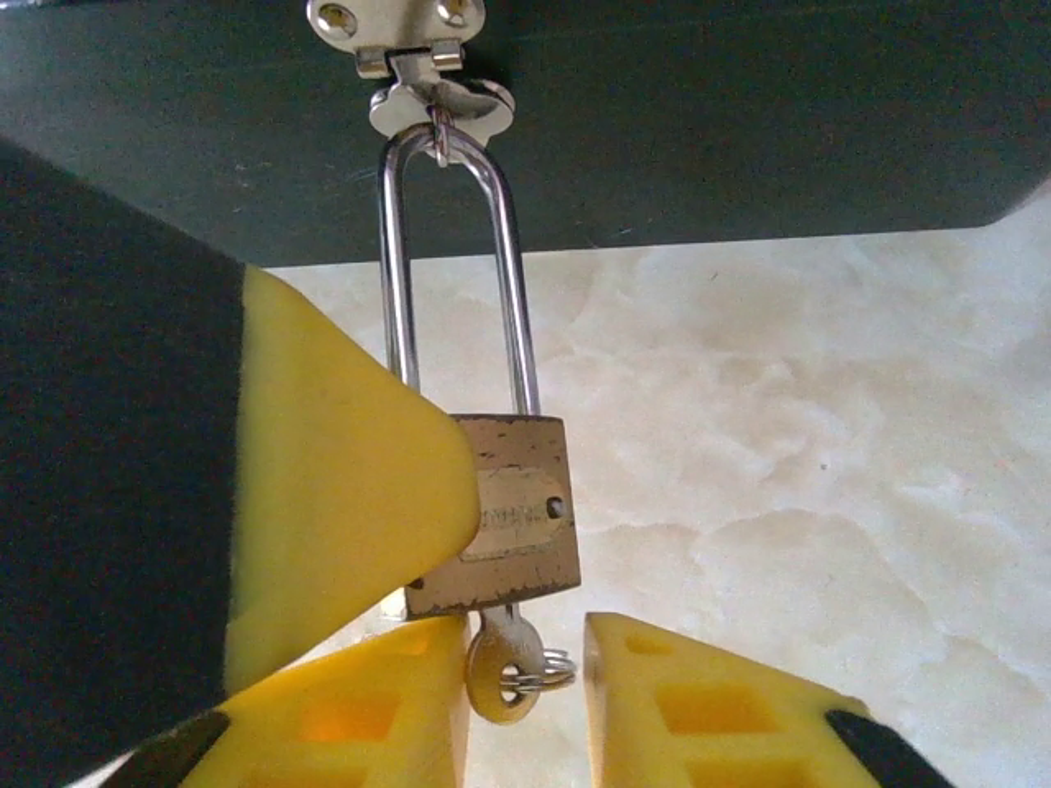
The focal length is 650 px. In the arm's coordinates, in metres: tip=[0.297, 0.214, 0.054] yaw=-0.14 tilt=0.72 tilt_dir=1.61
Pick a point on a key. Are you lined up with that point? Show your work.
Key: pixel (503, 677)
Going straight down, the gripper lands at: (530, 644)
Error right in the image ≈ -0.003 m
Error up in the image ≈ -0.005 m
Image right, in the arm's axes = (cos(yaw), sin(yaw)) = (cos(-0.14), sin(-0.14)) = (0.990, -0.140)
Image up, in the arm's axes = (-sin(yaw), cos(yaw)) = (0.140, 0.990)
Move = error right * image right + error up * image up = -0.003 * (0.990, -0.140) + (-0.005) * (0.140, 0.990) = (-0.004, -0.005) m
Target = tip + move = (0.297, 0.214) + (-0.004, -0.005) = (0.293, 0.209) m
Distance to move = sqrt((-0.004)^2 + (-0.005)^2) = 0.006 m
Lined up (within 0.02 m)? 0.006 < 0.02, so yes
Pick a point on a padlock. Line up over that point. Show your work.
Padlock: pixel (503, 517)
Going straight down, the gripper lands at: (530, 644)
Error right in the image ≈ -0.002 m
Error up in the image ≈ 0.017 m
Image right, in the arm's axes = (cos(yaw), sin(yaw)) = (cos(-0.14), sin(-0.14)) = (0.990, -0.140)
Image up, in the arm's axes = (-sin(yaw), cos(yaw)) = (0.140, 0.990)
Move = error right * image right + error up * image up = -0.002 * (0.990, -0.140) + 0.017 * (0.140, 0.990) = (0.000, 0.017) m
Target = tip + move = (0.297, 0.214) + (0.000, 0.017) = (0.297, 0.231) m
Distance to move = sqrt(0.000^2 + 0.017^2) = 0.017 m
Lined up before moving (within 0.02 m)? 0.017 < 0.02, so yes
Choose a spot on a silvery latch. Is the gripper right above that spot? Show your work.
Silvery latch: pixel (416, 76)
Going straight down, the gripper lands at: (530, 644)
Error right in the image ≈ -0.013 m
Error up in the image ≈ 0.078 m
Image right, in the arm's axes = (cos(yaw), sin(yaw)) = (cos(-0.14), sin(-0.14)) = (0.990, -0.140)
Image up, in the arm's axes = (-sin(yaw), cos(yaw)) = (0.140, 0.990)
Move = error right * image right + error up * image up = -0.013 * (0.990, -0.140) + 0.078 * (0.140, 0.990) = (-0.002, 0.079) m
Target = tip + move = (0.297, 0.214) + (-0.002, 0.079) = (0.295, 0.293) m
Distance to move = sqrt((-0.002)^2 + 0.079^2) = 0.079 m
Lined up (within 0.02 m)? 0.079 >= 0.02, so no
